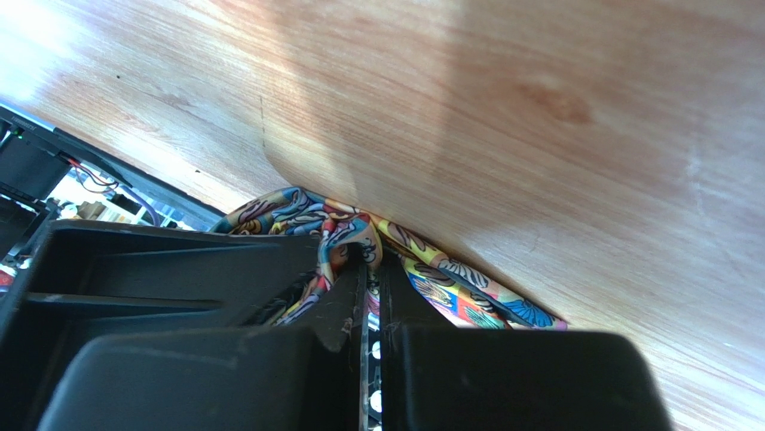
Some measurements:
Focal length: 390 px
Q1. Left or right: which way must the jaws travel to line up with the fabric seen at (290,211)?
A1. left

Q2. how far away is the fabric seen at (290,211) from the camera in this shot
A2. 13.5cm

